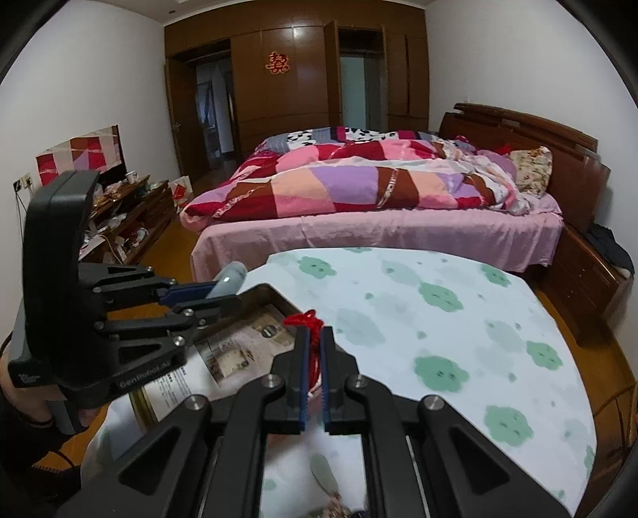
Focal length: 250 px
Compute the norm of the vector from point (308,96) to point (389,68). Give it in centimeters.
116.8 cm
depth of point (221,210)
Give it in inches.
33.6 in
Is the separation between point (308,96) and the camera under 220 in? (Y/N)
Y
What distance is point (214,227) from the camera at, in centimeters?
85.5 cm
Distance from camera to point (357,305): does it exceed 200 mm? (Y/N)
Y
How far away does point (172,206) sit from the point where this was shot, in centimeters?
209.4 cm
